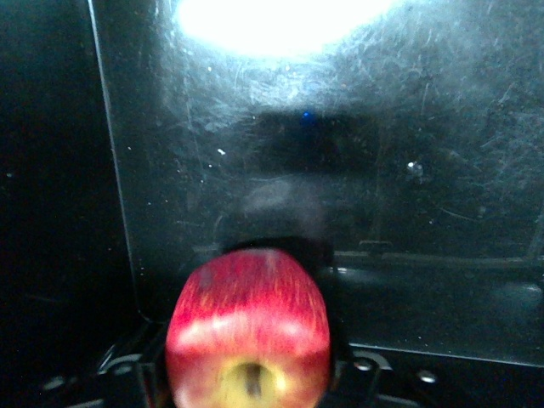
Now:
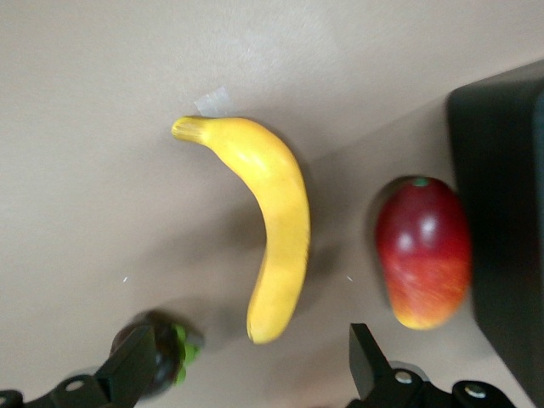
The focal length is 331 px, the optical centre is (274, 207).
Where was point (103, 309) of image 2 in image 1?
out of view
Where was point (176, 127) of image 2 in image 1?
out of view
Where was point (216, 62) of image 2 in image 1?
out of view
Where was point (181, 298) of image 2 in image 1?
out of view
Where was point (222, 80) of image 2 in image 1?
out of view
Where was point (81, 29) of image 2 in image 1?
out of view
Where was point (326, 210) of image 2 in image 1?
out of view
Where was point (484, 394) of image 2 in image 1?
on the gripper
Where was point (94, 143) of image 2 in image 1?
out of view
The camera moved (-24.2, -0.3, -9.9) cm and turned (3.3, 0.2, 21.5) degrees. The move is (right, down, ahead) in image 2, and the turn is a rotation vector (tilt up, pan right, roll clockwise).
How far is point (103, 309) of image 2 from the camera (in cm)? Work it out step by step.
Match in image 1: out of view, so can't triangulate
Estimated depth ≈ 29.0 cm
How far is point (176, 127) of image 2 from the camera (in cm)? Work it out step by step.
Match in image 1: out of view, so can't triangulate
Estimated depth ≈ 22.6 cm
